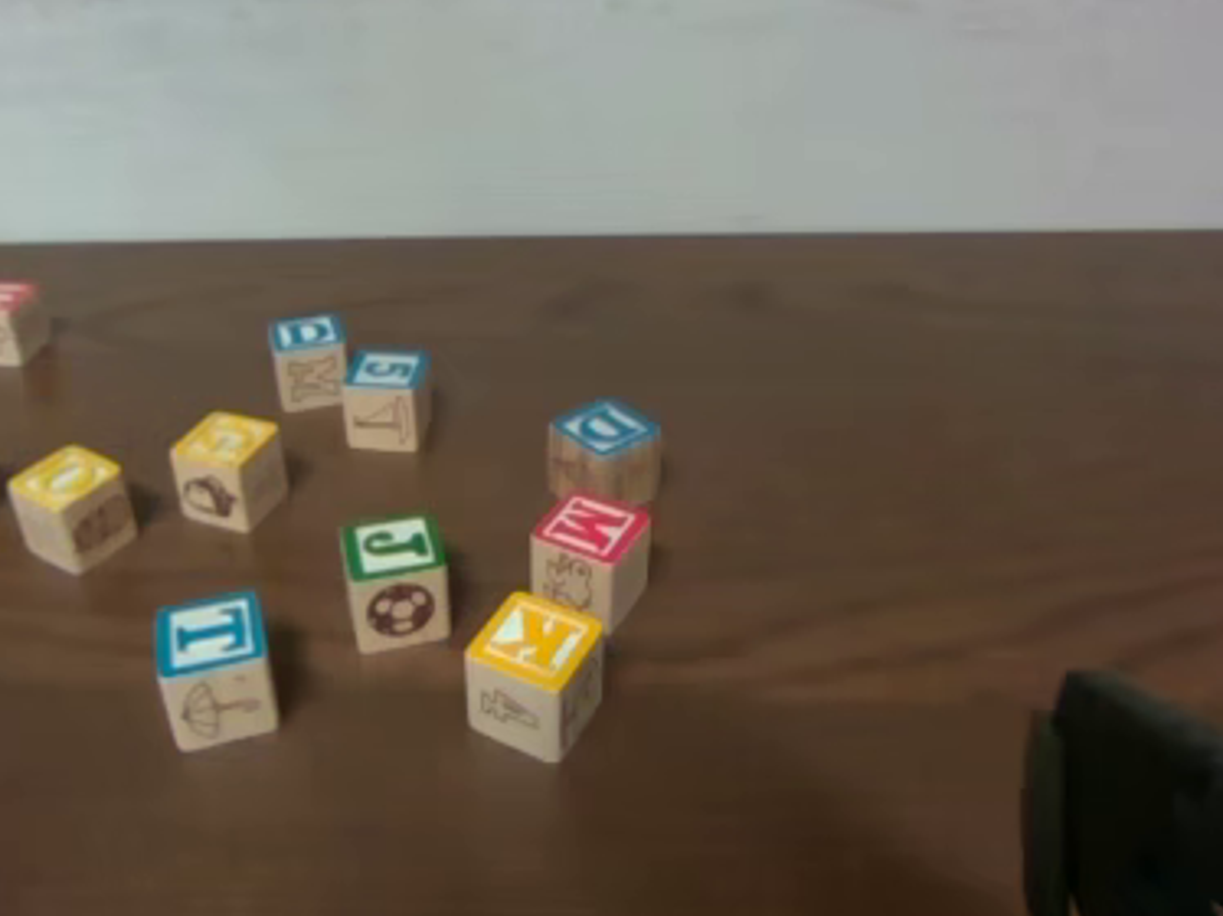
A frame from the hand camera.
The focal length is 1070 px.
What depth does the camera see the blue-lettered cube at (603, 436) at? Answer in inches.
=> 15.2 inches
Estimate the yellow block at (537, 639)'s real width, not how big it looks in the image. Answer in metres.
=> 0.029 metres
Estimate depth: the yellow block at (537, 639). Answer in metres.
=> 0.298 metres
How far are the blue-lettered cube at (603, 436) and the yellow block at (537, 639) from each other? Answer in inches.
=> 4.2 inches
